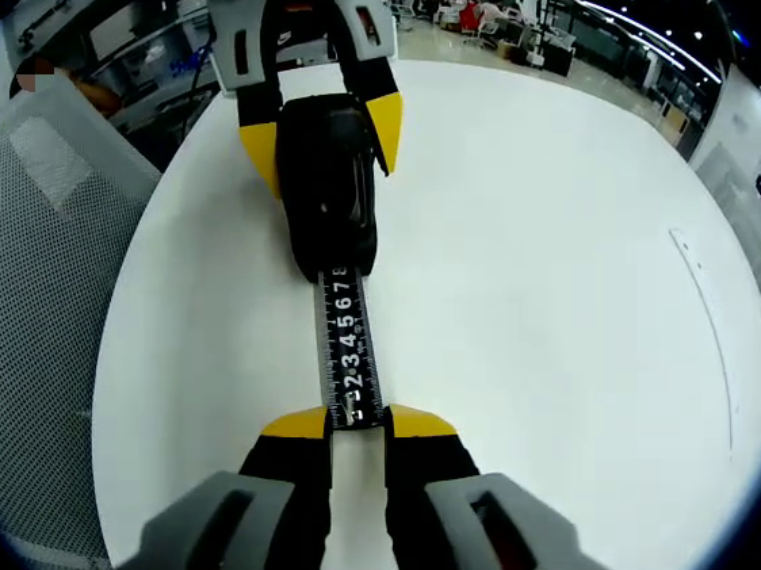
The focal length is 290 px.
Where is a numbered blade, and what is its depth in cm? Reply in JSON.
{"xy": [354, 400], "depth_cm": 11.3}
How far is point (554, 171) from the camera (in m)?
0.23
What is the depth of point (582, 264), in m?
0.17
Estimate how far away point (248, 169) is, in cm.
23.1
